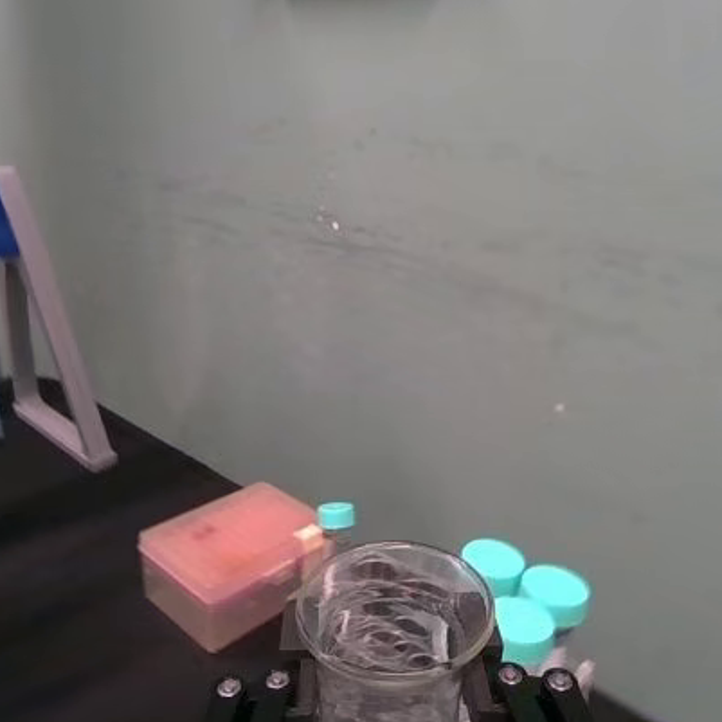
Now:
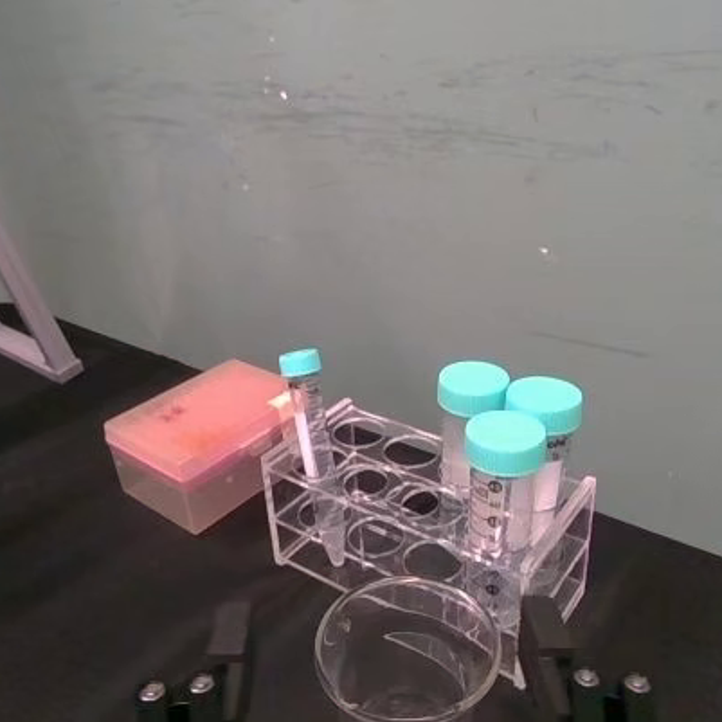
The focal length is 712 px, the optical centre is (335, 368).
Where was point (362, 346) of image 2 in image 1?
[375, 464]
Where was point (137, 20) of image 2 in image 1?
[210, 136]
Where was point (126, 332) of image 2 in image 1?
[147, 409]
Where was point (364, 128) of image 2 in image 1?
[406, 269]
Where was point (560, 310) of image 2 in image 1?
[569, 465]
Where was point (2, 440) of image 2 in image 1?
[35, 525]
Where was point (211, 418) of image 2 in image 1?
[240, 542]
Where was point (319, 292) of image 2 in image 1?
[341, 407]
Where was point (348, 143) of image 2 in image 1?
[389, 279]
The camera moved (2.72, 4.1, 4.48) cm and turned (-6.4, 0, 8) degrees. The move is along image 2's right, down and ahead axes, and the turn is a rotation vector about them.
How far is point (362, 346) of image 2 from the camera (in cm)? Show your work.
In image 1: (375, 464)
Lens distortion: small
With the camera's turn undone = (375, 464) rotated by (6.4, 0, -8) degrees = (382, 378)
Parallax in y = 378 - 346 = 32 px
Pixels from centre = 378 - 368 = 10 px
Depth = (focal length · move down - pixels from centre · move ahead) / parallax = (712 · 4.1 - 10 · 4.48) / 32 = (2919.2 - 44.8) / 32 = 2874.4 / 32 = 89.8 cm
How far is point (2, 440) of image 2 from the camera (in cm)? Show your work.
In image 1: (35, 525)
Lens distortion: small
With the camera's turn undone = (35, 525) rotated by (6.4, 0, -8) degrees = (60, 483)
Parallax in x = 60 - 2 = 58 px
Pixels from centre = 60 - 335 = -275 px
Depth = (focal length · move right - pixels from centre · move ahead) / parallax = (712 · 2.72 - (-275) · 4.48) / 58 = (1936.64 - (-1232)) / 58 = 3168.64 / 58 = 54.6 cm
